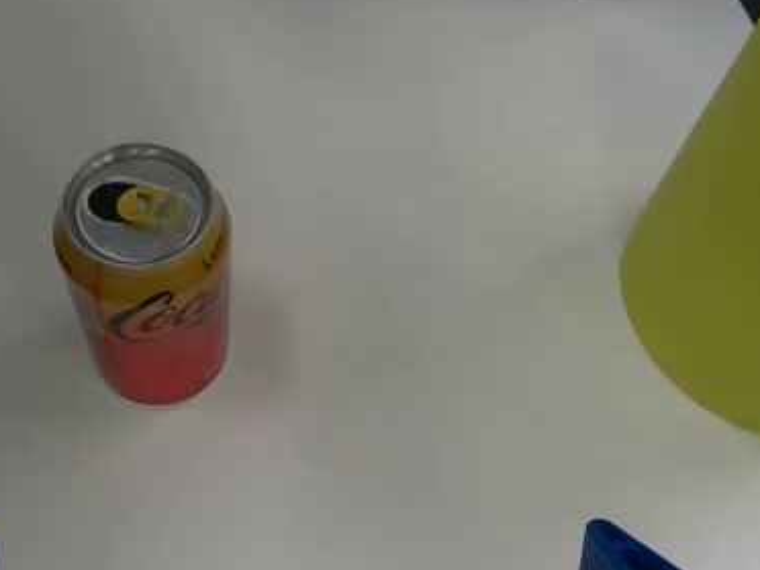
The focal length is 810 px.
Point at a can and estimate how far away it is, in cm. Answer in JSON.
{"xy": [146, 256], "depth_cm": 27.6}
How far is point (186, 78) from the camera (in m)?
0.474
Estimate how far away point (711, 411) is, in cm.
40.0
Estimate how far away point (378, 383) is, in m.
0.394
